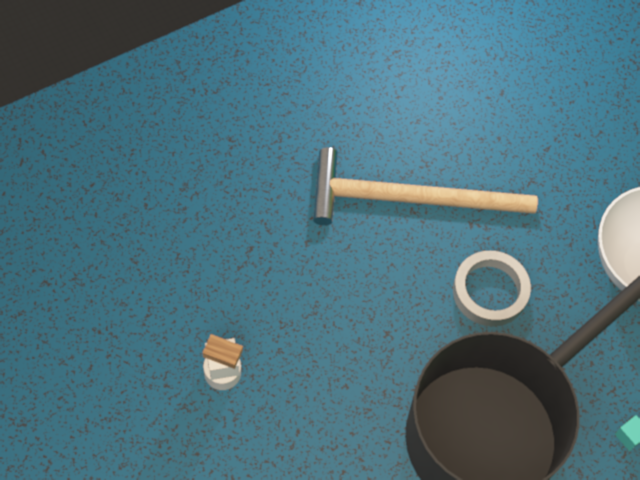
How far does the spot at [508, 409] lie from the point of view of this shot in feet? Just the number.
5.1

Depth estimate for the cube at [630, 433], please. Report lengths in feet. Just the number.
5.0

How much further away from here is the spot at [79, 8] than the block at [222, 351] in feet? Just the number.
4.7

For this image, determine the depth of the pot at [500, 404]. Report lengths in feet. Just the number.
5.1

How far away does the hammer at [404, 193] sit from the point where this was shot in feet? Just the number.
5.4

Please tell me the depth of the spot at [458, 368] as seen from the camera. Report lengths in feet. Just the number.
5.1

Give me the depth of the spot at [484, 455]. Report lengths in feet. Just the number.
5.0

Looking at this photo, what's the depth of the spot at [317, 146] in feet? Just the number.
5.6

